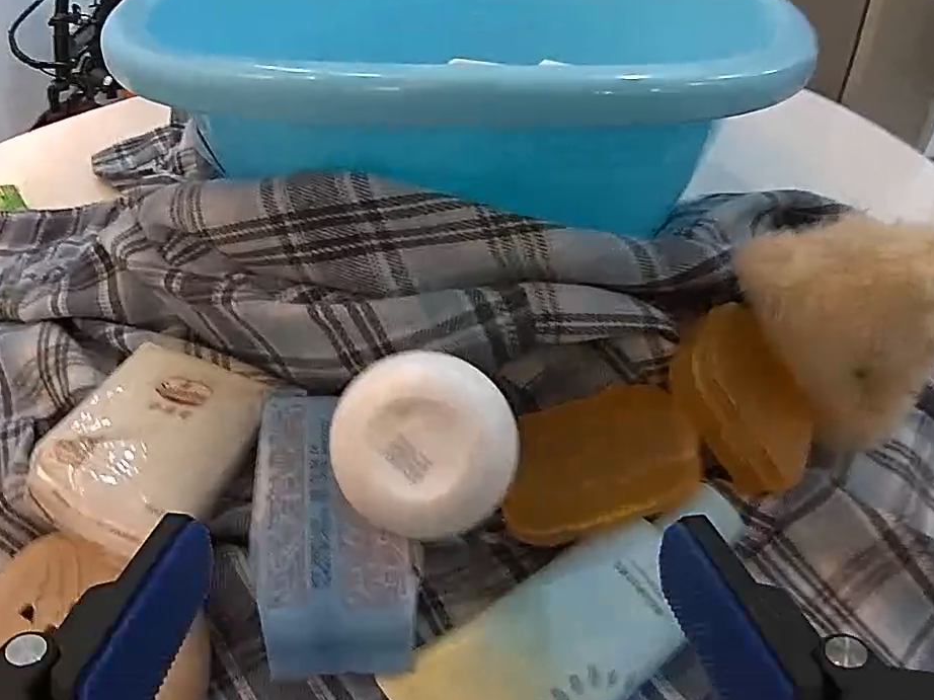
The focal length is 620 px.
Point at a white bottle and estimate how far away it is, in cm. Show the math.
Location: (422, 431)
Edge pixels: (330, 445), (518, 445)
Size in pixels = 518 − 330 = 188 px
True size ≈ 3.8 cm
Distance = focal length × true size / size in pixels = 620 × 3.8 / 188 = 12.5 cm
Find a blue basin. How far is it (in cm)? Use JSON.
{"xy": [546, 69], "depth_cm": 13.6}
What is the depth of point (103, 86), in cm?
128.0
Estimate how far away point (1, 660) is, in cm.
6.3
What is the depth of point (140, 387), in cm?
18.9
